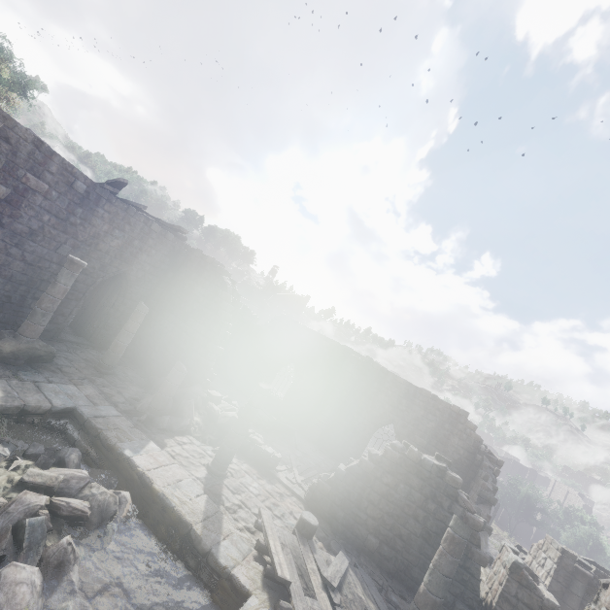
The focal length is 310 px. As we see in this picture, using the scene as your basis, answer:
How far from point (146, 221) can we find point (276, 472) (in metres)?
13.1

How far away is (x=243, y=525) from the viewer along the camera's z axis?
8.70m

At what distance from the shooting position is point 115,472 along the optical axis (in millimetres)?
8080

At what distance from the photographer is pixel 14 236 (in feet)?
36.7

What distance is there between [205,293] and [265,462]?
8.77 metres

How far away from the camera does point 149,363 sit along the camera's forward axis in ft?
52.6

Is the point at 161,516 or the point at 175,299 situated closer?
the point at 161,516

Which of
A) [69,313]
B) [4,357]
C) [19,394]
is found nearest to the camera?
[19,394]

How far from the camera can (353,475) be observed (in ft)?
38.4

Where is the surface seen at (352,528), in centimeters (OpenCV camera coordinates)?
(170, 815, 1120)

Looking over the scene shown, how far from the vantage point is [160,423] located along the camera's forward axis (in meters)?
11.4

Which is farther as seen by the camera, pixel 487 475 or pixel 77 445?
pixel 487 475

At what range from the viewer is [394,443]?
38.5 feet

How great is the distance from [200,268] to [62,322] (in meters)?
6.68

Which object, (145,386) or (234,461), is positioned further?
(145,386)

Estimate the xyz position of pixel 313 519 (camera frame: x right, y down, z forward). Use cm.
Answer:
(24, 642, 922)

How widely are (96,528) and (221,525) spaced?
9.16 feet

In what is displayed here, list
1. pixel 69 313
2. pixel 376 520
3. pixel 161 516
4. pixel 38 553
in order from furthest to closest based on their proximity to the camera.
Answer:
pixel 69 313 → pixel 376 520 → pixel 161 516 → pixel 38 553

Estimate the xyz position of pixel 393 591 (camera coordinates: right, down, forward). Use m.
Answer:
(2.79, 9.04, 9.72)

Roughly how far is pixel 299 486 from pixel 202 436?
15.0ft

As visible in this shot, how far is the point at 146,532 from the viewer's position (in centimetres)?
701

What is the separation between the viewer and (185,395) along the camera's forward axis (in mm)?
13590

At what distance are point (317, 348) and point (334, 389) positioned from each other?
3423mm
